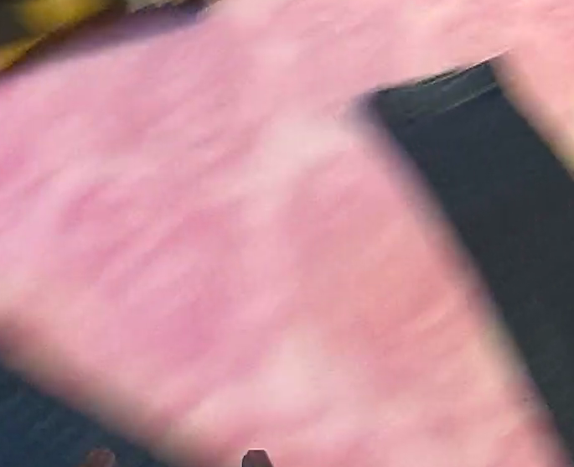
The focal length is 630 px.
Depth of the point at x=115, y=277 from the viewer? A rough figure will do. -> 286 millimetres
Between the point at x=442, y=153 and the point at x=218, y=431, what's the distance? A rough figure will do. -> 219 millimetres
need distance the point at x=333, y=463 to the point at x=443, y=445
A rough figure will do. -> 57 millimetres
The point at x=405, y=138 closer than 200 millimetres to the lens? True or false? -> false
